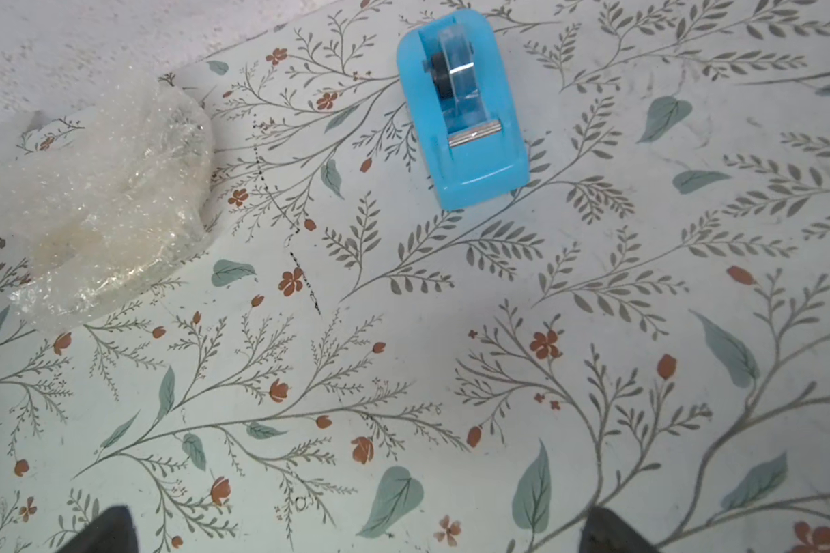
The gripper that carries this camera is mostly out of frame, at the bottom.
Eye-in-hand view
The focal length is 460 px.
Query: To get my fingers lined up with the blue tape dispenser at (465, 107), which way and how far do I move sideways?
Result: right 2.2 inches
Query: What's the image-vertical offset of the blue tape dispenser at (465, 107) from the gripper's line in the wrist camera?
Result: up 2.1 inches
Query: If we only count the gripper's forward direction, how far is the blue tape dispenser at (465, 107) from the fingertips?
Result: 7.8 inches
